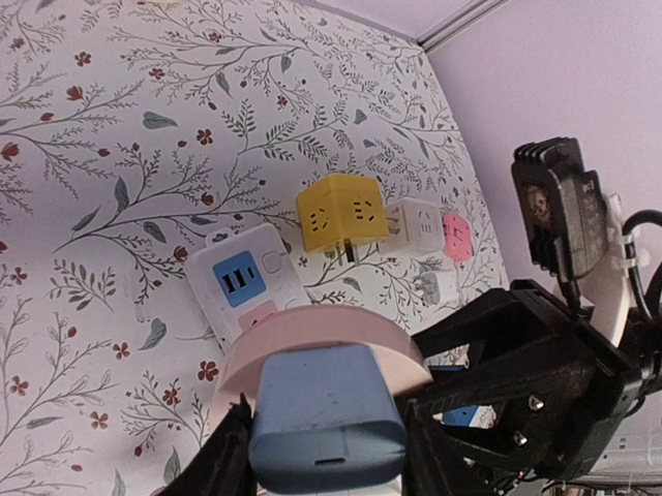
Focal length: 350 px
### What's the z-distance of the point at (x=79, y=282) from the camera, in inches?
I'd estimate 8.1 in.

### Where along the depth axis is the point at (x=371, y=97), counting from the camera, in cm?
It's roughly 46.2 cm from the lens.

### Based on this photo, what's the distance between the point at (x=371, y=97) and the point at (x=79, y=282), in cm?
The distance is about 41.9 cm.

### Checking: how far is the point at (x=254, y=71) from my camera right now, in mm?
I'd say 349 mm.

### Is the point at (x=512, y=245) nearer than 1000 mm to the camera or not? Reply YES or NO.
YES

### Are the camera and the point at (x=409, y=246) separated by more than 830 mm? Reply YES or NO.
NO

